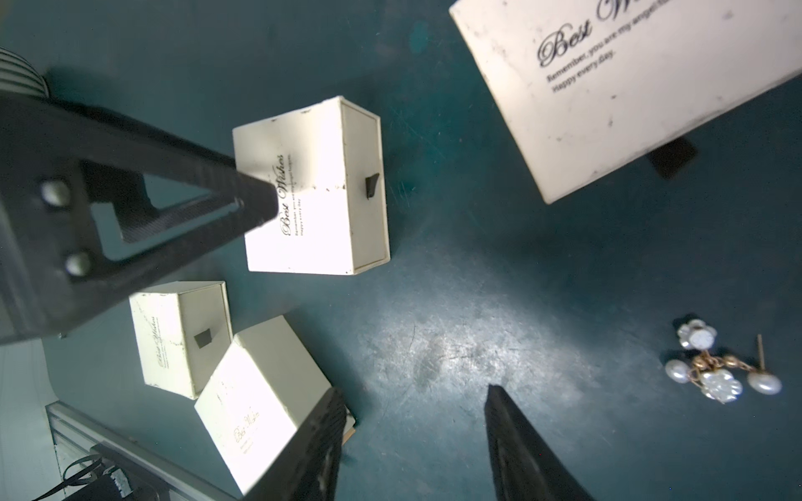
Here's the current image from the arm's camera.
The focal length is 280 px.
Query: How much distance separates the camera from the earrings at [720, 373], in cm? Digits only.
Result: 10.9
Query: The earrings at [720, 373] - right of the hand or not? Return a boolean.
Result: true
